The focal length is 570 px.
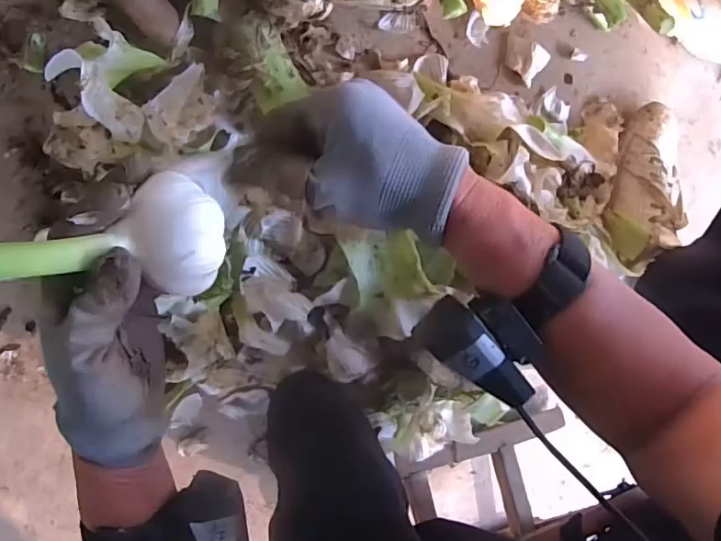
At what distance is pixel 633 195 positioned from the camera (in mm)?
509

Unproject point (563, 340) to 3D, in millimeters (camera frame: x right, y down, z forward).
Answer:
(108, 38, 286)

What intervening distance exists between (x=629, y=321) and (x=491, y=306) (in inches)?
3.00

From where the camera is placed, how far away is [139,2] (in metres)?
0.327

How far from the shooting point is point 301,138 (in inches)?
10.93

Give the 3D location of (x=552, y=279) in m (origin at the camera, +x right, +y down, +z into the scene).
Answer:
(0.098, 0.006, 0.277)

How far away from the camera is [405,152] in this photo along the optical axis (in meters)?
0.271

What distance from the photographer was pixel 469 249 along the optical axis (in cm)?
28.2

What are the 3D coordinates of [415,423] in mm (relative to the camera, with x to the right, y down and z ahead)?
(52, 147, 526)

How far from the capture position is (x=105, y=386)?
9.94 inches

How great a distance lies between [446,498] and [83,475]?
47.1 cm

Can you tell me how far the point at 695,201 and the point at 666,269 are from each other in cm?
24.0

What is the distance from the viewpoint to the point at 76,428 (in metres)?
0.261

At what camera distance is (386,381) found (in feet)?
1.609

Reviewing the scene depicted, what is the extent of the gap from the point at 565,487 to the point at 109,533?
2.136 ft

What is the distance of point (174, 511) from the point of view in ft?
0.922
